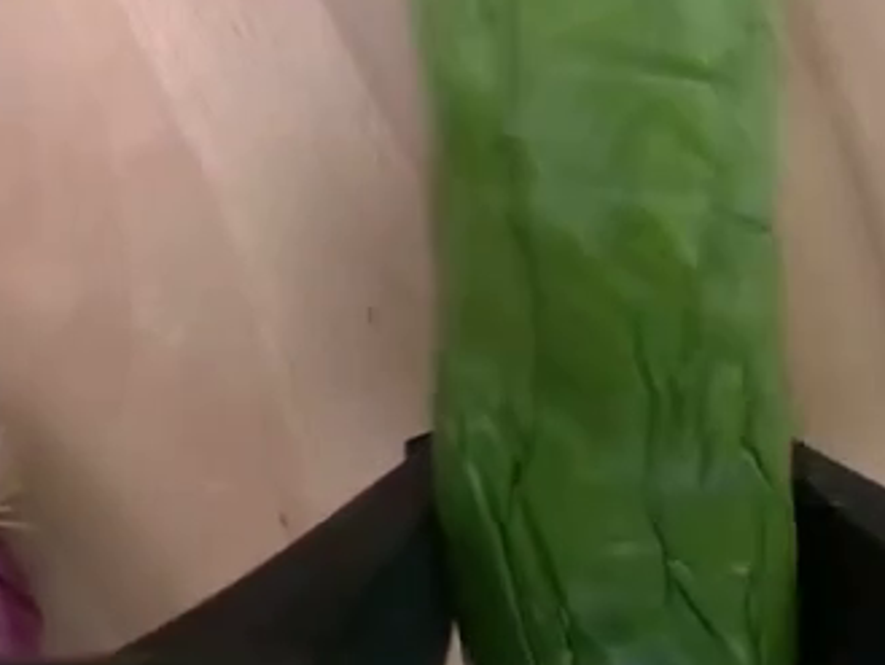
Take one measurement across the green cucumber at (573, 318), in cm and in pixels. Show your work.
Physical size ≈ 3.1 cm
Endpoints: (445, 323), (779, 311)
Size in pixels = √((779 − 445)² + (323 − 311)²) = 334 px
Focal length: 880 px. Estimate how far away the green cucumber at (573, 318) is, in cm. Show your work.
Depth = focal length × physical size ÷ size in pixels = 880 × 3.1 ÷ 334 = 8.2 cm
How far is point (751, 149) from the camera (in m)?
0.08
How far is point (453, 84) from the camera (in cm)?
7.8
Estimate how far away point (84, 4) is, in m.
0.10
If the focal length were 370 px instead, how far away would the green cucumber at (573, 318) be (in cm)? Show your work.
Depth = focal length × physical size ÷ size in pixels = 370 × 3.1 ÷ 334 = 3.4 cm
